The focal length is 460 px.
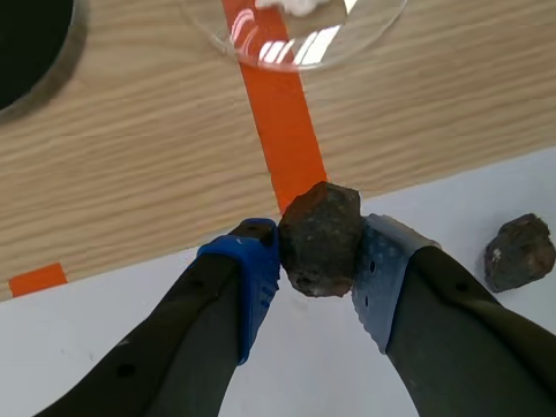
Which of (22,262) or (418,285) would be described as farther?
(22,262)

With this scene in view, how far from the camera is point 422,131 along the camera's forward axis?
0.169 m

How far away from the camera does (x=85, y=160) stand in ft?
0.540

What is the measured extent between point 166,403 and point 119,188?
0.107 m

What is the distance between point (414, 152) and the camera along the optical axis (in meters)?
0.169

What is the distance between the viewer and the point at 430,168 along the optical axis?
168 mm

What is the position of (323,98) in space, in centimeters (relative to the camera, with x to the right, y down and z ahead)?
(1.7, -4.0, 16.8)

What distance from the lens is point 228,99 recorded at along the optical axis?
0.167 m

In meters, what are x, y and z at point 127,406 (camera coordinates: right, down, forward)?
(-0.023, 0.030, 0.066)

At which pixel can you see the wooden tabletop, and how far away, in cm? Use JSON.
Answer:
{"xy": [134, 159], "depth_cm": 16.5}

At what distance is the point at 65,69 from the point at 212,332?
12.1 centimetres

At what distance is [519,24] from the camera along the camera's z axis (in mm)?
172

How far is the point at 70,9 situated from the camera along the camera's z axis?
0.162m

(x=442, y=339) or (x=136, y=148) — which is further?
(x=136, y=148)

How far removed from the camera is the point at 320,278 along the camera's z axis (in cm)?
13.8

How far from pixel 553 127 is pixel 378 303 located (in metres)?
0.105

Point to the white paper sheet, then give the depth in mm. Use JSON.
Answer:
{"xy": [306, 414], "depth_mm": 162}

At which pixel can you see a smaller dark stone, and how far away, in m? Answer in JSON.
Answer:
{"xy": [521, 251], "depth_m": 0.149}

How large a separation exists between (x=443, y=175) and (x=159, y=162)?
10.4 cm

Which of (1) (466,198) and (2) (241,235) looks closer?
(2) (241,235)
